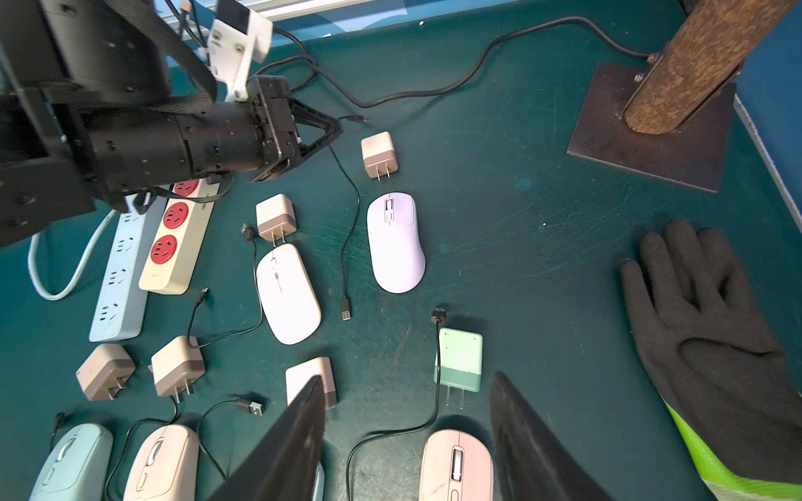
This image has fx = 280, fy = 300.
**Determine whether the lilac mouse at [395, 244] is narrower than 10 centimetres. True or false?**
True.

**Please estimate the real-world length of the lilac mouse at [395, 244], taking its longest visible dimension. Answer in a sentence.**
Based on the photo, the length of the lilac mouse at [395, 244] is estimated at 11.4 centimetres.

**Which is closer: the green charger, the lilac mouse at [395, 244]? Answer in a sentence.**
Of the two, the green charger and the lilac mouse at [395, 244], the one nearest the camera is the green charger.

**How far does the lilac mouse at [395, 244] sit from the black glove at [711, 330]? Answer in a sentence.**
From the black glove to the lilac mouse at [395, 244] it is 28.7 centimetres.

